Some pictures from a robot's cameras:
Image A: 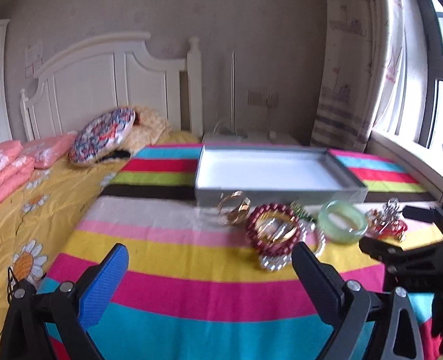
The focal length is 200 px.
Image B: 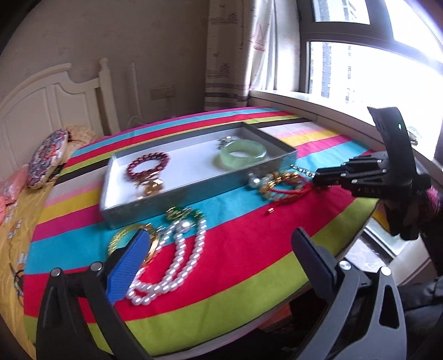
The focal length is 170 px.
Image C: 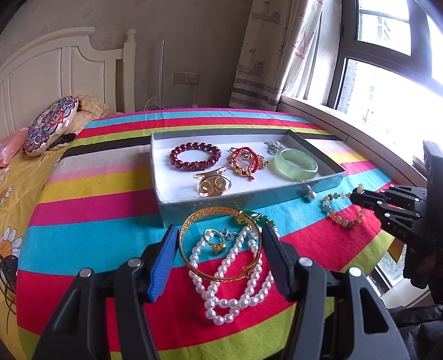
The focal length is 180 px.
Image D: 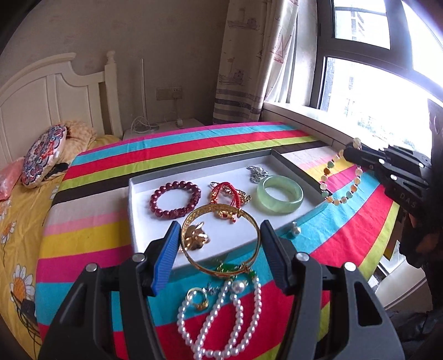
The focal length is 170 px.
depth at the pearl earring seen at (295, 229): 8.3 inches
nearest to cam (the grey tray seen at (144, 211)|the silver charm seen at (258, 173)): the grey tray
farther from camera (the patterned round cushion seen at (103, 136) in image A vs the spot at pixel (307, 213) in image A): the patterned round cushion seen at (103, 136) in image A
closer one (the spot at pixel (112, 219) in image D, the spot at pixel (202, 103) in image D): the spot at pixel (112, 219) in image D
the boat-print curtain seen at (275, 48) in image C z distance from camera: 29.0 inches
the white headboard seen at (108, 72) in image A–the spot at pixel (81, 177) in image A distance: 27.0 inches
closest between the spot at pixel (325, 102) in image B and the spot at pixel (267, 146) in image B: the spot at pixel (267, 146) in image B
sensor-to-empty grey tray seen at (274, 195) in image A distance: 10.6 inches
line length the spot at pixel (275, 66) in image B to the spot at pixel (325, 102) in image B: 15.9 inches
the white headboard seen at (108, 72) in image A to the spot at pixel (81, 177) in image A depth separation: 9.0 inches
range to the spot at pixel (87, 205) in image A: 20.0 inches
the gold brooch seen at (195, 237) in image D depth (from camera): 7.5 inches
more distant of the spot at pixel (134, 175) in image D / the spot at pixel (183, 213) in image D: the spot at pixel (134, 175) in image D
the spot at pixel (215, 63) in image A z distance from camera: 37.9 inches
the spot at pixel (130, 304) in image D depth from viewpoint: 1.7 inches
